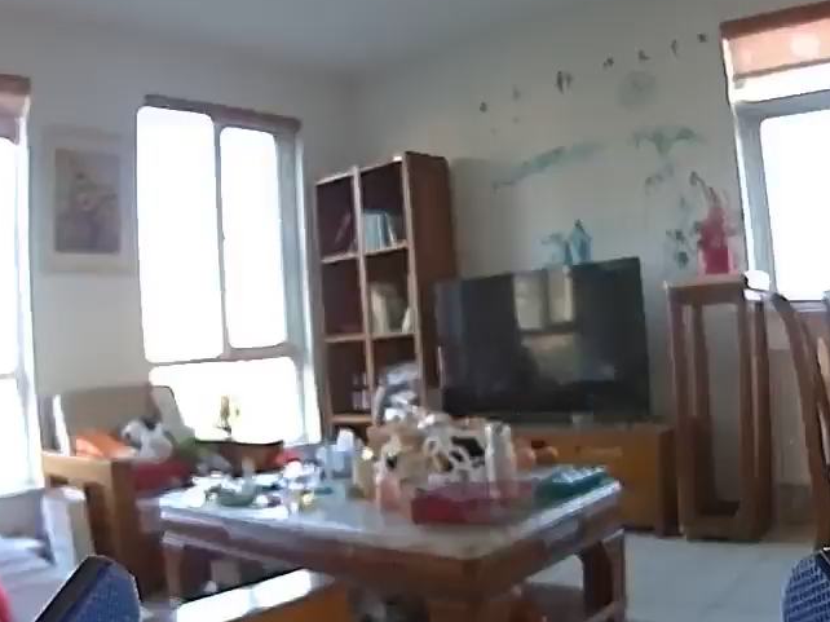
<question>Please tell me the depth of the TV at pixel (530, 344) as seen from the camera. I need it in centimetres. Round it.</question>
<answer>around 379 centimetres</answer>
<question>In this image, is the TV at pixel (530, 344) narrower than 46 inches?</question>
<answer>yes</answer>
